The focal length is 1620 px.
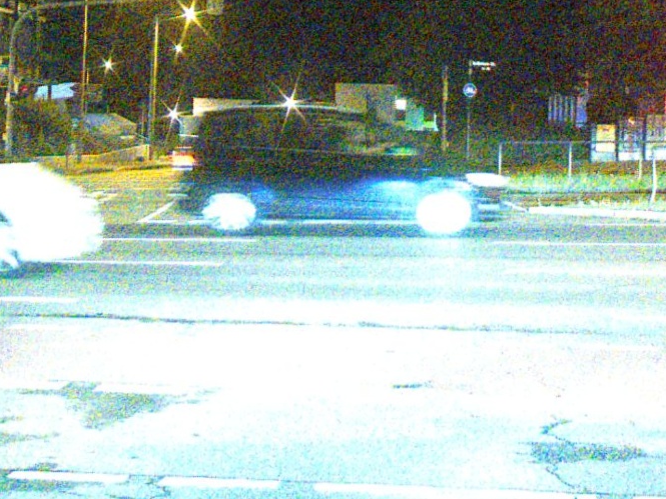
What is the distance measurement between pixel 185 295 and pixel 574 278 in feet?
13.4

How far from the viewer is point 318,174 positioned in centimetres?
2096

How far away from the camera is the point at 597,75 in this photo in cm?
5149

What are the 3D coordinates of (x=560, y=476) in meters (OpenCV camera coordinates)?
(1.03, 0.98, 7.39)

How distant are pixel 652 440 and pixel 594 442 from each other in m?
0.31

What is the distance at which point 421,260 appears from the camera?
705 inches

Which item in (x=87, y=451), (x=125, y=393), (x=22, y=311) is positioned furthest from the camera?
(x=22, y=311)

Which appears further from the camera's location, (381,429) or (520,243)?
(520,243)

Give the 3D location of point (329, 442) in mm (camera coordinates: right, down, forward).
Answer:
(-9, 891, 7981)

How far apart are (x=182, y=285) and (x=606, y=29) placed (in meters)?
42.5

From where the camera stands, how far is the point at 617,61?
2208 inches

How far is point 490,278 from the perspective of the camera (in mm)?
16111

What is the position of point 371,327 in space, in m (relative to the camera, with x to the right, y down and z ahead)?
(0.29, 0.56, 12.40)

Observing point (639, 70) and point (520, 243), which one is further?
point (639, 70)

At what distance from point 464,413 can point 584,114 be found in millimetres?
55061

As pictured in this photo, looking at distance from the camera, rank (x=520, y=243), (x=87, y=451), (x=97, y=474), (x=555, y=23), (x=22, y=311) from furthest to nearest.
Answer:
(x=555, y=23), (x=520, y=243), (x=22, y=311), (x=87, y=451), (x=97, y=474)

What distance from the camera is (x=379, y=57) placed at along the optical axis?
78.7 meters

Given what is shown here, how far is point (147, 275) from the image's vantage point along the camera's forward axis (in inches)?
630

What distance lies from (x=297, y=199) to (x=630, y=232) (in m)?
4.43

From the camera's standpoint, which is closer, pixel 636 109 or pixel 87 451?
pixel 87 451

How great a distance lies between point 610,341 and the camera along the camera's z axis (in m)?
11.8

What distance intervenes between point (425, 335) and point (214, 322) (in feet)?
5.59

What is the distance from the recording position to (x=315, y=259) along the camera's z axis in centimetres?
1808
